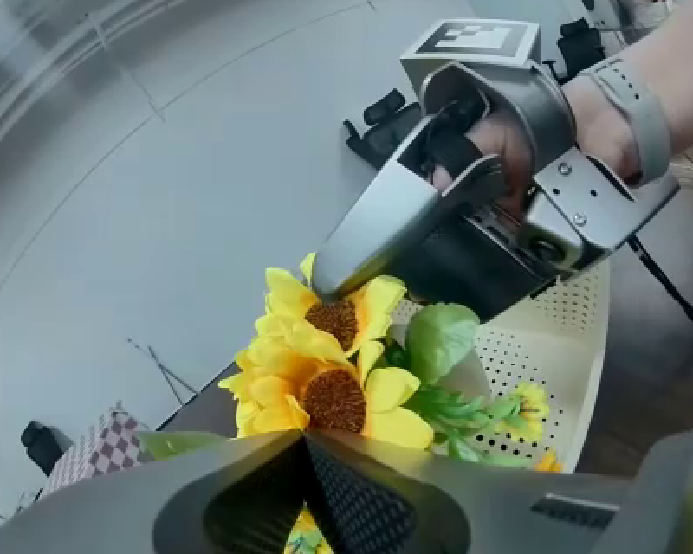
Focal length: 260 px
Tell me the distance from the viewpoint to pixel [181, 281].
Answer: ~1.85 m
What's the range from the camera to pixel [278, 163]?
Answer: ~2.03 m
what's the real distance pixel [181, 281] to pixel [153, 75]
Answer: ~1.70 m
